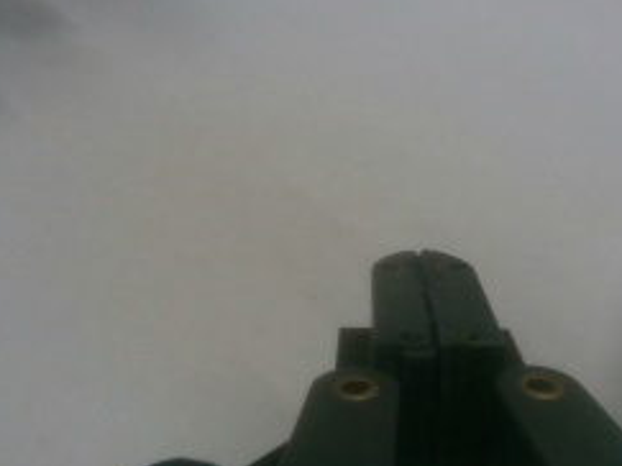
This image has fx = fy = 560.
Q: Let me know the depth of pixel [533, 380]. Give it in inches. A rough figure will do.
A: approximately 3 inches
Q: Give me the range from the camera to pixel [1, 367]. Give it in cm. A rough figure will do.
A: approximately 18 centimetres
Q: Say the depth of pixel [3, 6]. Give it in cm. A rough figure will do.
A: approximately 31 centimetres
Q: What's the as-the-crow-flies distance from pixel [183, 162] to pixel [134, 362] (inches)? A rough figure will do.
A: approximately 3 inches
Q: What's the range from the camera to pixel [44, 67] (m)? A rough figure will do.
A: approximately 0.27 metres
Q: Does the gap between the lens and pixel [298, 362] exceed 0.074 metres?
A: yes
